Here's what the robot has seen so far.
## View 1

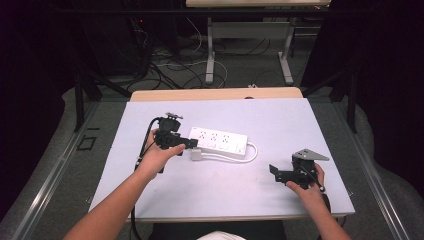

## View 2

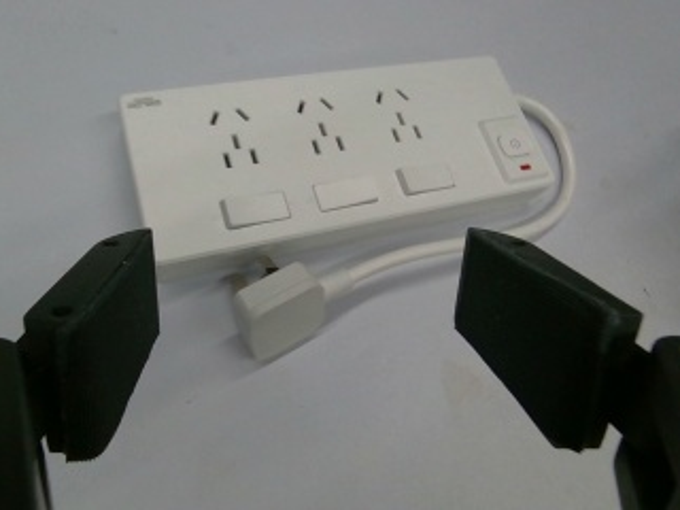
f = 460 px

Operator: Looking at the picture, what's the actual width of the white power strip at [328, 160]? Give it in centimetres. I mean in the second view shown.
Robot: 8.7 centimeters
